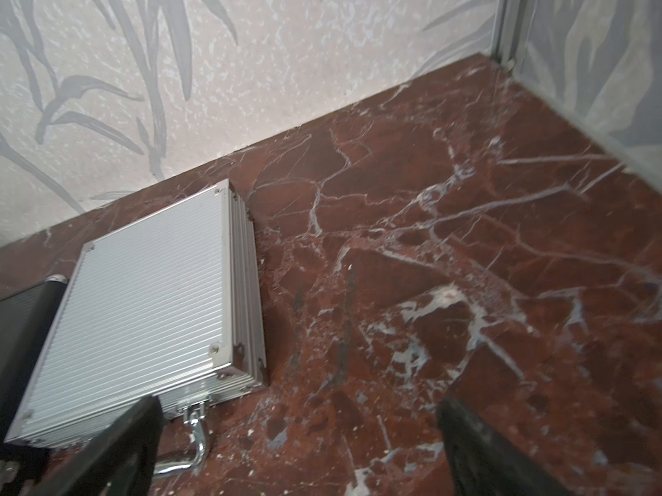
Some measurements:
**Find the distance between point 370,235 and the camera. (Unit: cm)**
It's 29.7 cm away.

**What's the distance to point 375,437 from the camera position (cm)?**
Approximately 20.0 cm.

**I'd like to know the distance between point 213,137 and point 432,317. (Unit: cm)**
approx 44.6 cm

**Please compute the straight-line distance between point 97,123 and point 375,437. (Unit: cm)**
Somewhere around 57.9 cm.

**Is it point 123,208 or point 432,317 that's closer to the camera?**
Point 432,317.

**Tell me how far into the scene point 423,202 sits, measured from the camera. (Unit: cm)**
It's 30.4 cm away.

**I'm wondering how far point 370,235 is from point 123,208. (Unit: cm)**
It's about 45.1 cm.

